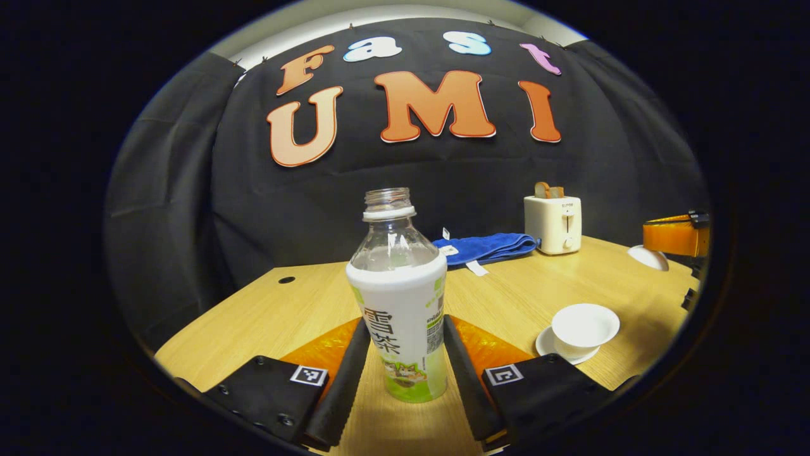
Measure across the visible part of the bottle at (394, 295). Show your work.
True size: about 4.8 cm
Edge pixels: (354, 295), (443, 295)
Size in the image = 443 - 354 = 89 px
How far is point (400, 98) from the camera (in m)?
0.512
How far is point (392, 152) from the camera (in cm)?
55.8
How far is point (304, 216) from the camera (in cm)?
61.2
